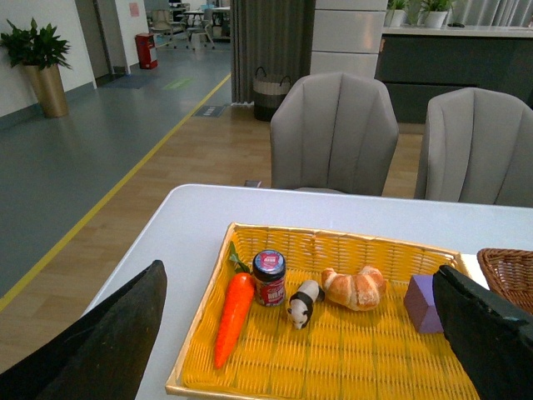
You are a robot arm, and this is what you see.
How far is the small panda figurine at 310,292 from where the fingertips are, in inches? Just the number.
15.1
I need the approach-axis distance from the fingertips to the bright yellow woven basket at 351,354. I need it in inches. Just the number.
7.8
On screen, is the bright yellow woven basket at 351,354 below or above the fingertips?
Below
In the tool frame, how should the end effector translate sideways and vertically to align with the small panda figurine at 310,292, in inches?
2.1 right, then 10.7 down
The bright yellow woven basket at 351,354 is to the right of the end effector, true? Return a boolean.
True
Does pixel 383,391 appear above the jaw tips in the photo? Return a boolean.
False
